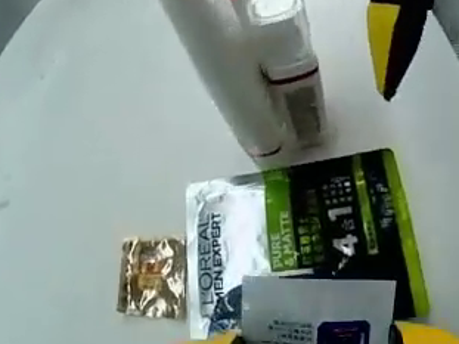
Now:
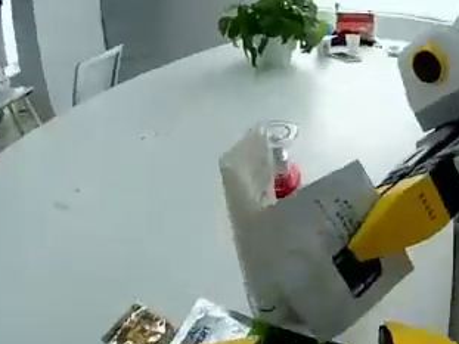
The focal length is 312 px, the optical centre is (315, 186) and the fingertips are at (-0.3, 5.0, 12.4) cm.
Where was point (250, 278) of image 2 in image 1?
[238, 120]
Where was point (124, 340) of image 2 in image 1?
[140, 293]
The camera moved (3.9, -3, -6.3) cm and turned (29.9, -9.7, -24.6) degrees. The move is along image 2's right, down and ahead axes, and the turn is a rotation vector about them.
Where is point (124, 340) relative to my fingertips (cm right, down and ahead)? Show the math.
In image 1: (140, 293)
Lens distortion: too large to triangulate
Estimated depth: about 23.8 cm
Right of the camera: about -18.8 cm
Down from the camera: about 15.2 cm
Offset = (right, down, depth) - fingertips = (-18.8, 15.2, 23.8) - (-0.3, 5.0, 12.4) = (-18.5, 10.2, 11.4) cm
Is that point where the fingertips would close? no
